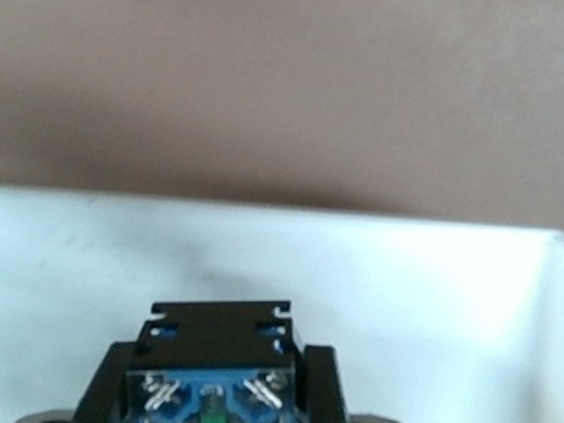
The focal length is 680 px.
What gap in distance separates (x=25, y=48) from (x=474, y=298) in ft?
0.923

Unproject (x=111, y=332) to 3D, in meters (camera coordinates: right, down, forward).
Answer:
(-0.061, 0.042, 0.248)

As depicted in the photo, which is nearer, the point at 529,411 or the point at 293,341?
the point at 293,341

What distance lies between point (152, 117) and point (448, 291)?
0.207m

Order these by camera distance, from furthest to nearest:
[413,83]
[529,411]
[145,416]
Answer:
[413,83], [529,411], [145,416]

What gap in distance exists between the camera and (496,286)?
223 millimetres

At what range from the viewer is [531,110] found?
346 mm

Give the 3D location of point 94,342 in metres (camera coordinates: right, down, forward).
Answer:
(-0.068, 0.047, 0.251)

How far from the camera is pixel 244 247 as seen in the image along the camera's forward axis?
0.232 meters

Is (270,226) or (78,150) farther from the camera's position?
(78,150)

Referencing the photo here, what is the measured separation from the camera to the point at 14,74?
1.237 feet

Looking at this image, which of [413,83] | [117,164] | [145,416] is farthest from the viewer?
[117,164]

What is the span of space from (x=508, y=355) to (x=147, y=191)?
0.220 m

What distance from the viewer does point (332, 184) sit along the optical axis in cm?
36.5

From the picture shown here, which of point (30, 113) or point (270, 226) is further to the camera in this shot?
point (30, 113)

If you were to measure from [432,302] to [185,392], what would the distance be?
11.1 centimetres

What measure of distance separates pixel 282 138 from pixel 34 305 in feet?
0.536

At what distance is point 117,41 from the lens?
367 millimetres

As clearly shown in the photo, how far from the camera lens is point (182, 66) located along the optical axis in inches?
14.35

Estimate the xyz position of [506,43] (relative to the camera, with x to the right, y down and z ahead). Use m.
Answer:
(0.114, -0.086, 0.341)

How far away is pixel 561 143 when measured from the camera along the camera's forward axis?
34.7cm

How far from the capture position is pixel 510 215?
1.169ft

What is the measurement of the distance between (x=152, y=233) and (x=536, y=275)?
127 mm
